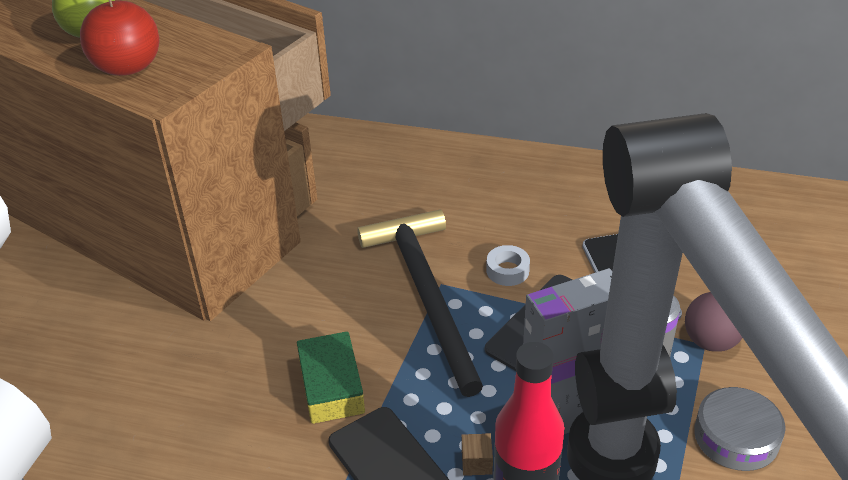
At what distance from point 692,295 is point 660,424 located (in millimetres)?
202

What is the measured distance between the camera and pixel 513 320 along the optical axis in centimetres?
112.6

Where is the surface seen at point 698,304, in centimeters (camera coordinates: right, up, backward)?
(30.1, -7.1, -106.8)

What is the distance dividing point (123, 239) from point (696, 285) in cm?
68.4

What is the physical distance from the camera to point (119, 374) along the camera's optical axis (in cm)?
109.3

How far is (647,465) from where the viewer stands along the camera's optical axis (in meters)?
0.943

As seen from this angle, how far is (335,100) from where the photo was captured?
58.44 inches

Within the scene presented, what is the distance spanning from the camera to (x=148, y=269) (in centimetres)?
115.8

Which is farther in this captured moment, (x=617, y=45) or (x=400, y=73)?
(x=400, y=73)

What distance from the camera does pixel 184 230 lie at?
1059mm

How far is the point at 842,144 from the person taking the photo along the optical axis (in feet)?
4.325

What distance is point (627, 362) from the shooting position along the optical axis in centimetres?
85.3

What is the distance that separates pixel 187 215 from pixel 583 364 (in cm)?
44.9

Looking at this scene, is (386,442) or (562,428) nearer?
(562,428)

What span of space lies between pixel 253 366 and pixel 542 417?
40.2cm

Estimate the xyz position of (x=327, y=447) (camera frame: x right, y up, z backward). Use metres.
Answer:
(-0.100, -0.215, -1.011)

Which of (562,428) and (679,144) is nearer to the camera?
(679,144)
